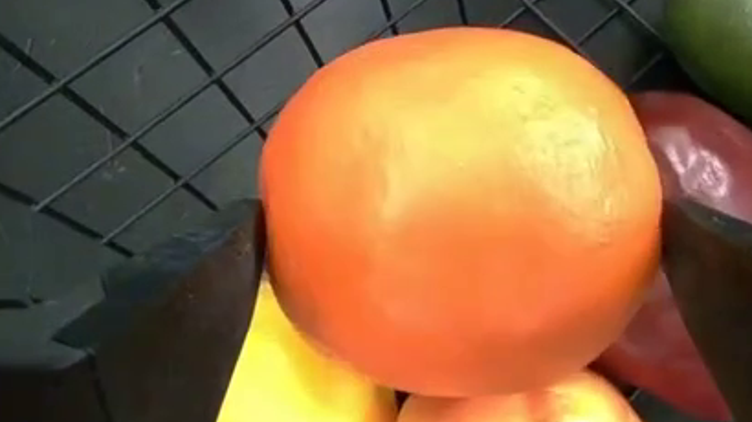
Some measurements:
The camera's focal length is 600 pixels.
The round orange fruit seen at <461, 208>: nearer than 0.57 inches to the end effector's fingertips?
No.

